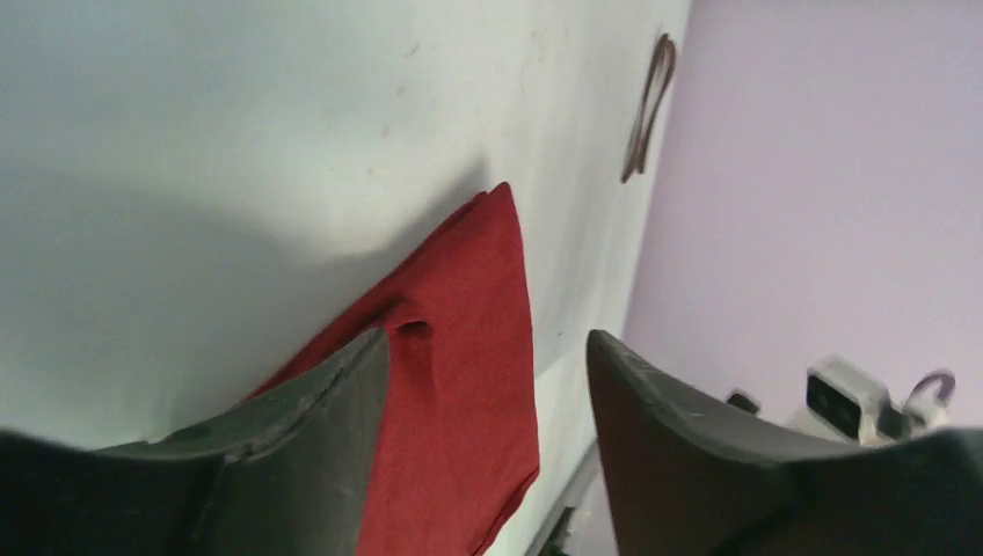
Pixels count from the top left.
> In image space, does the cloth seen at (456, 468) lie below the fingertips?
Yes
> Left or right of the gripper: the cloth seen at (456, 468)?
Left
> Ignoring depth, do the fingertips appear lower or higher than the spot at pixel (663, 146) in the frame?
Lower
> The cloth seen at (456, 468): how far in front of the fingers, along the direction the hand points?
9 millimetres
